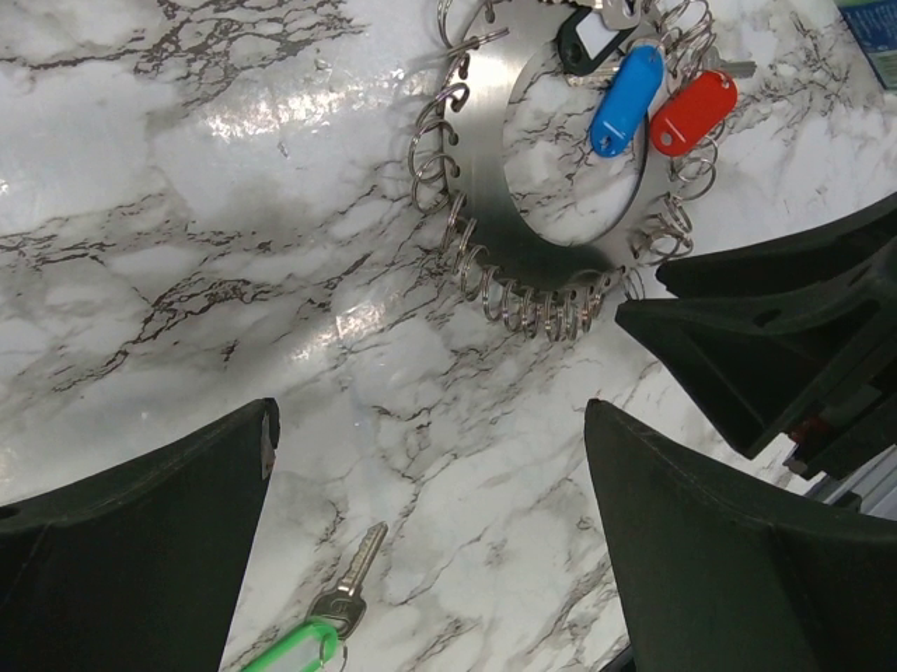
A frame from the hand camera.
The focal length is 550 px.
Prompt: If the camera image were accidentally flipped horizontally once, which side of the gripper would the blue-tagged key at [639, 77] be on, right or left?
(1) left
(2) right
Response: (1) left

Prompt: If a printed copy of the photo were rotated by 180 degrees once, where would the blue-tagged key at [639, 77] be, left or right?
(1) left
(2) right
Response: (1) left

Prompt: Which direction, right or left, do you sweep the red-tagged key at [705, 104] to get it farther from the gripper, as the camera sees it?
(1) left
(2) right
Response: (2) right

